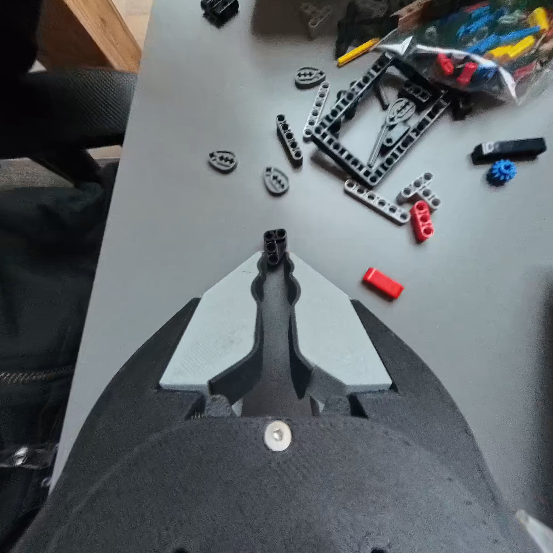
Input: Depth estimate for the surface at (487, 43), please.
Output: 14.2 cm
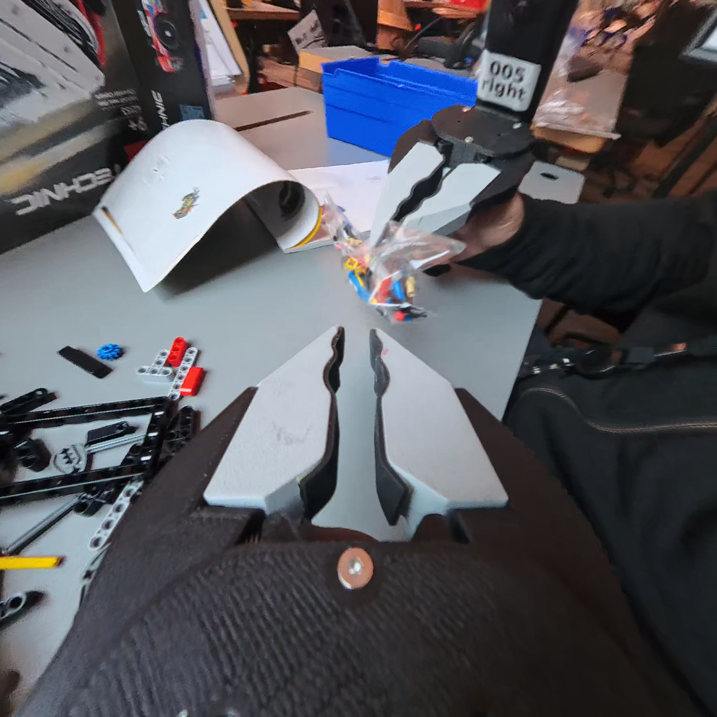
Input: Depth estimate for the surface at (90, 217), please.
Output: 32.9 cm
